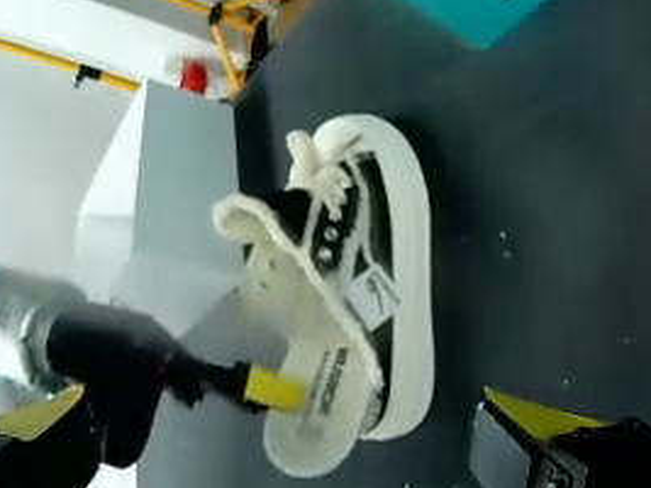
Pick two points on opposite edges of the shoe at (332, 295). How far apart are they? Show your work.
Actual size ≈ 13.5 cm
Endpoints: (248, 314), (427, 274)
Size in the image = √((427 − 248)² + (314 − 274)²) = 183 px
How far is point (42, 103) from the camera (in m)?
1.929
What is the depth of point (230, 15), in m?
2.308
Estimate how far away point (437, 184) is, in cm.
37.9
